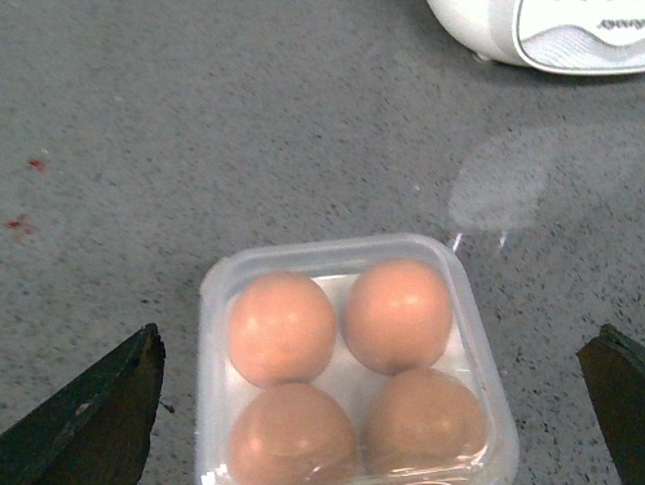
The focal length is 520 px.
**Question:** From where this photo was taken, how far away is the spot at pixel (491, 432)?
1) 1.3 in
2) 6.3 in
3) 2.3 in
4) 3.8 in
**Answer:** 2

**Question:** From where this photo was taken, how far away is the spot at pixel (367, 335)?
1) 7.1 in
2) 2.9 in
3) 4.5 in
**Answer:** 1

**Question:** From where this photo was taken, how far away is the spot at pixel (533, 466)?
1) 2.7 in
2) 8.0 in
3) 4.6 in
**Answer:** 2

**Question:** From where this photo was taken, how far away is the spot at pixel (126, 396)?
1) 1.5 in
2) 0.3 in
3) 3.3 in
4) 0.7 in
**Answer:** 3

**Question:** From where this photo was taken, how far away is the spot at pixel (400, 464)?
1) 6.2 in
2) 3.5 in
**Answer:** 1

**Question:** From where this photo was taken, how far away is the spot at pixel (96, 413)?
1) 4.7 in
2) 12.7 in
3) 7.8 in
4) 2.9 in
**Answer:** 4

